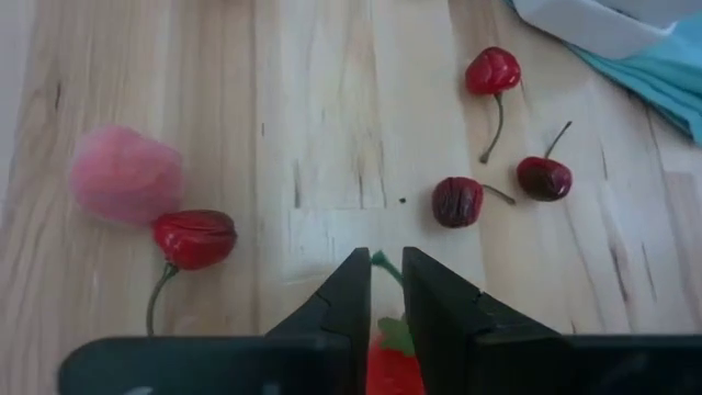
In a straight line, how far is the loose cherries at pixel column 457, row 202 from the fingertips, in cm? 4.9
